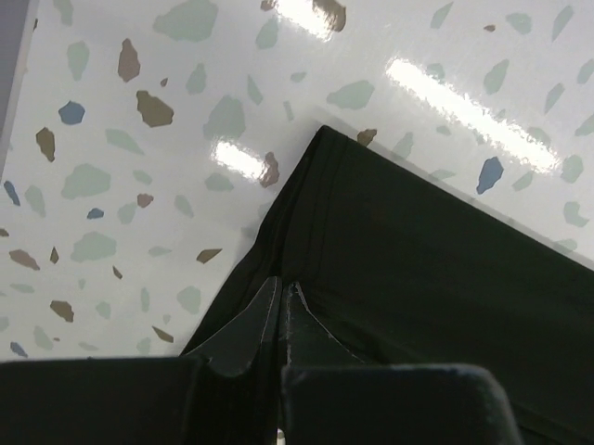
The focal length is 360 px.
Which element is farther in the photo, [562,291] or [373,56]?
[562,291]

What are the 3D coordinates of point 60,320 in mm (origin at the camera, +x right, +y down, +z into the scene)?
(-176, 69, 259)

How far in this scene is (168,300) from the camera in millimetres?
247

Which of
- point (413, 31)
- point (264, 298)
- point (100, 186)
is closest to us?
point (264, 298)

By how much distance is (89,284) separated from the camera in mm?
246

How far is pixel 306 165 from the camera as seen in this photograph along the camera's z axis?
206mm

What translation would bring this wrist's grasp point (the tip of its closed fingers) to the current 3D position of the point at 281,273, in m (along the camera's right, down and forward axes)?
(-0.005, 0.007, 0.083)

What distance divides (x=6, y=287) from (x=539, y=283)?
359mm

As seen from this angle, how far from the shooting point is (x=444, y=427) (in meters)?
0.030

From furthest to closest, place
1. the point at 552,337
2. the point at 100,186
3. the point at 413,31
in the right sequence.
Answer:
the point at 552,337, the point at 100,186, the point at 413,31

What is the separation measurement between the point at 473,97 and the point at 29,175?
0.262 m

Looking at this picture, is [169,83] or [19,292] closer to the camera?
[169,83]

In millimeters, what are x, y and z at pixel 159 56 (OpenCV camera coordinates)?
(-76, -90, 189)

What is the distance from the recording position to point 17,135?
0.210m

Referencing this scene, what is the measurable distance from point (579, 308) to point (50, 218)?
0.345 metres

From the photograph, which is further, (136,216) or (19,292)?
(19,292)

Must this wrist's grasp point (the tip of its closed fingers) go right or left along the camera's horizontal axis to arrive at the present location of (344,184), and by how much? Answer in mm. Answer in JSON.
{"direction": "right", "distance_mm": 32}

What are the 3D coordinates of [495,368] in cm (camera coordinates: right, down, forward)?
(13.4, 10.0, 25.0)

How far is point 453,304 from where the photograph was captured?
0.768 feet

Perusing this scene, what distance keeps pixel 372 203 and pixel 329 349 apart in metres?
0.145

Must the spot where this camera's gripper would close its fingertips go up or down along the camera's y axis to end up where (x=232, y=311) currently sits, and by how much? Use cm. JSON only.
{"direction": "down", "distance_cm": 3.4}

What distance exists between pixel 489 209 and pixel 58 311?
0.297 m

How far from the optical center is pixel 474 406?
3.1cm

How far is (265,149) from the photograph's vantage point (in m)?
0.205

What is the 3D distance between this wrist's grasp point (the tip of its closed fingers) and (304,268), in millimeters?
82

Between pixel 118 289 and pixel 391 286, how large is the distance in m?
0.184

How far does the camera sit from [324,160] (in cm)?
20.4
